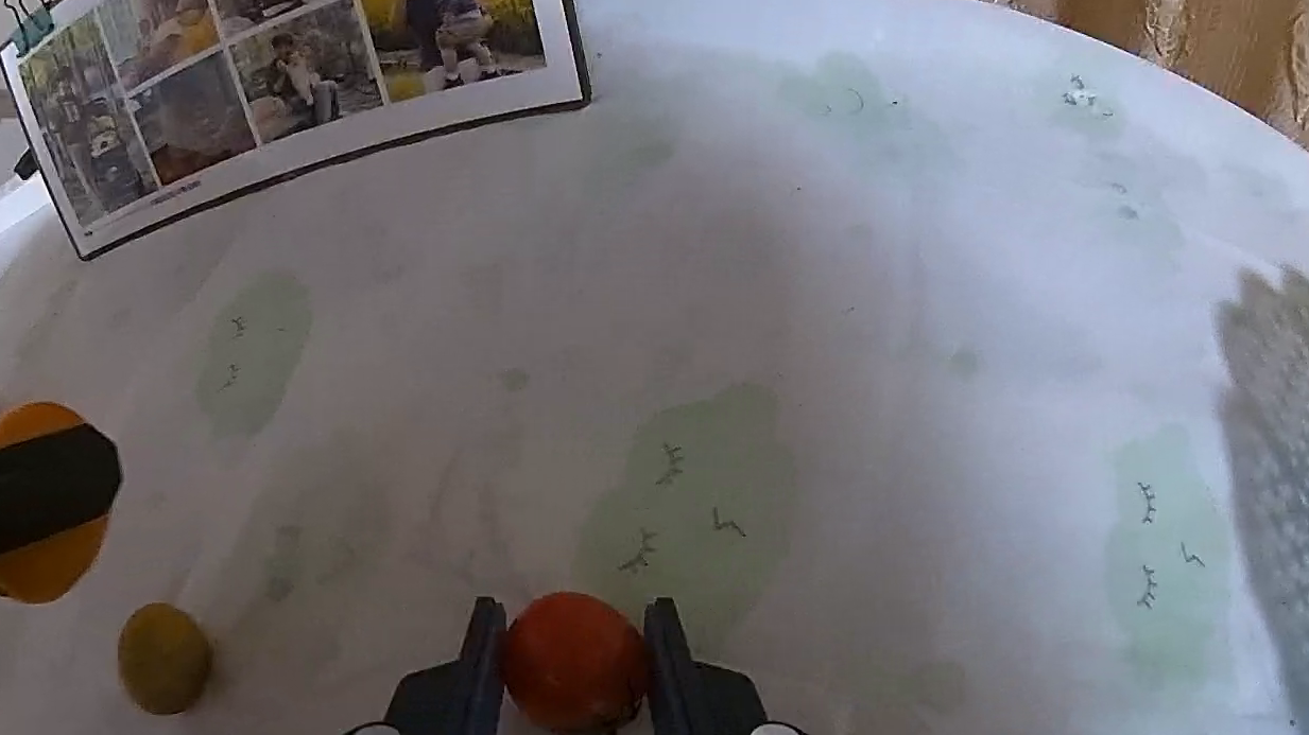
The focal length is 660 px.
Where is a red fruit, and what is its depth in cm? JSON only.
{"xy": [574, 664], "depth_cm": 11.0}
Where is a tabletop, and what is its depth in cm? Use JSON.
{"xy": [790, 272], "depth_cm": 17.0}
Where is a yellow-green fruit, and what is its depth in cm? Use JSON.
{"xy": [166, 659], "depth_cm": 13.0}
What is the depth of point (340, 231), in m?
0.23
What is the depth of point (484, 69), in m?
0.23
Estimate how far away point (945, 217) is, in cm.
17.0
